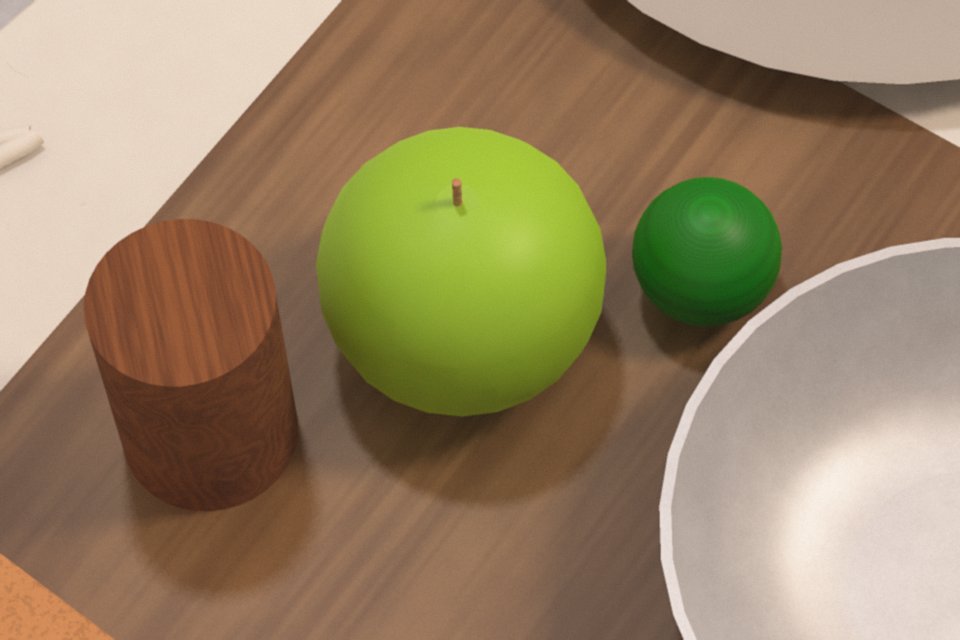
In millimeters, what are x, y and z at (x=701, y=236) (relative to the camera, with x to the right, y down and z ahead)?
(62, -23, 773)

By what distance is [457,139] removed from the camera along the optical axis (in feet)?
2.486

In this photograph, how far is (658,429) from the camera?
790 mm

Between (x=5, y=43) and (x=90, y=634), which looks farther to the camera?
(x=5, y=43)

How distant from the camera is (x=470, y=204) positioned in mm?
741

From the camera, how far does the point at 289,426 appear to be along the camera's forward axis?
0.775 m

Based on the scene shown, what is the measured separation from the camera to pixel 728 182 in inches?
30.97

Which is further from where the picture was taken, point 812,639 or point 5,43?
point 5,43

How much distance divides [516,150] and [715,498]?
0.109 meters

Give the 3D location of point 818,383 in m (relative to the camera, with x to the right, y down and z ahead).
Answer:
(0.095, 0.018, 0.775)

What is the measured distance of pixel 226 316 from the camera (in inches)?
28.50

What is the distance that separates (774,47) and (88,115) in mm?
209

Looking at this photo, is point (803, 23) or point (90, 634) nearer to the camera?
point (90, 634)

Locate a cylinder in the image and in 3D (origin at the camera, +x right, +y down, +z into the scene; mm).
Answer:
(193, 363), at (-74, 11, 717)

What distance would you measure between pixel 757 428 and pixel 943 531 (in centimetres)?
5.9

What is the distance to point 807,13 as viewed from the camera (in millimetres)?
845

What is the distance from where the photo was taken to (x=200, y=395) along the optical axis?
0.720m

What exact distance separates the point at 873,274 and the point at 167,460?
20.1 cm
